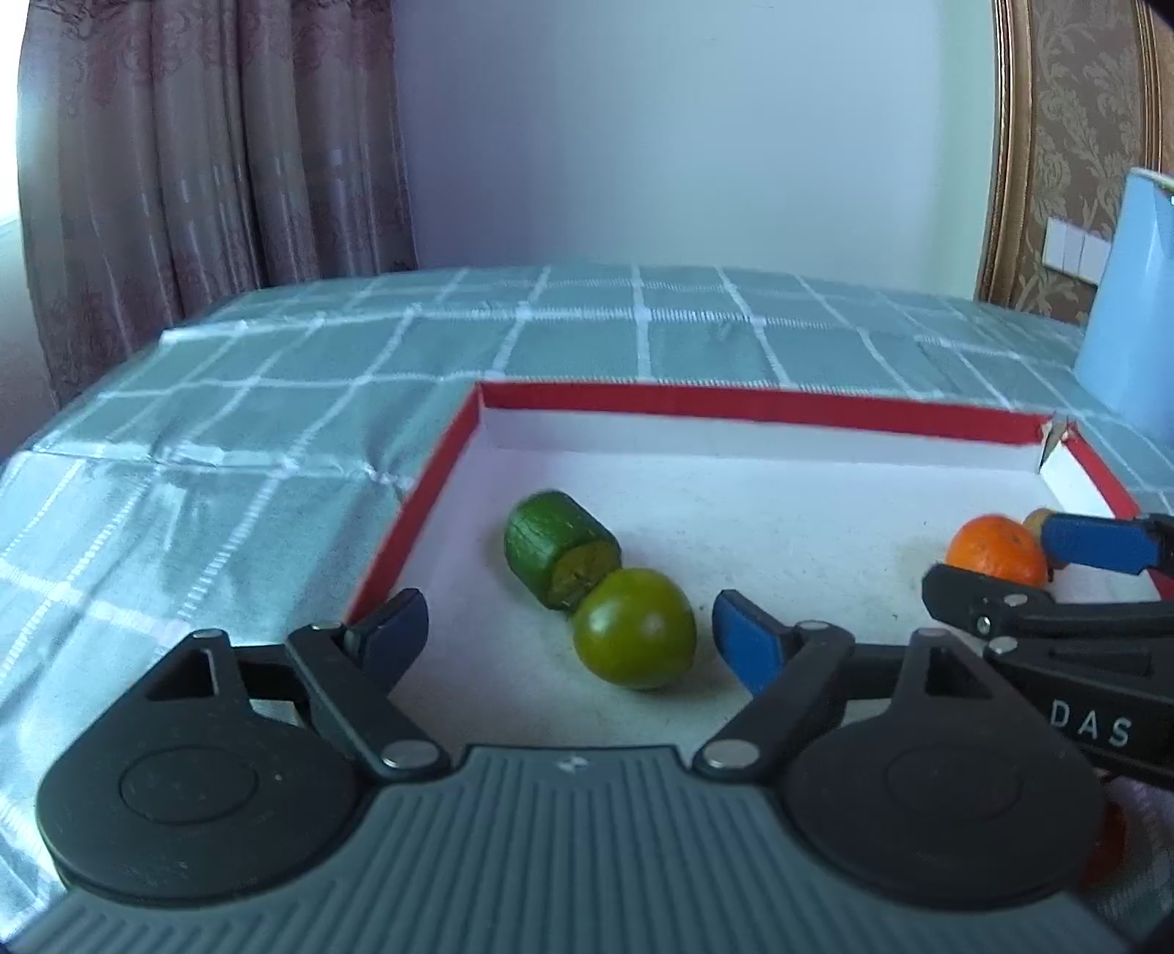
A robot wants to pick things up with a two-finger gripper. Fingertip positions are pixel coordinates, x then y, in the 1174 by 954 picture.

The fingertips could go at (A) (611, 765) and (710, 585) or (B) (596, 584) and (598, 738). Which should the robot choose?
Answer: A

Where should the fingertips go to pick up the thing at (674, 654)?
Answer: [[519, 643], [739, 637]]

